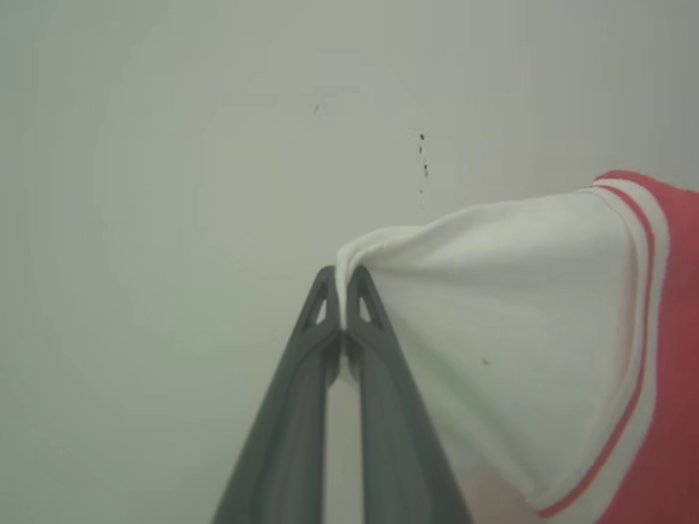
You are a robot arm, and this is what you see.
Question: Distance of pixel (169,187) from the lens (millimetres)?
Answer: I'd say 387 mm.

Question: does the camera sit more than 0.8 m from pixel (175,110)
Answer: No.

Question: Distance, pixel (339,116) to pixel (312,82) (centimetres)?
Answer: I get 4.4 cm.

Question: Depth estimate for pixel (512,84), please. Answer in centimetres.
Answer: The camera is 39.4 cm from pixel (512,84).

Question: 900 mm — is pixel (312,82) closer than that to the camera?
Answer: Yes.

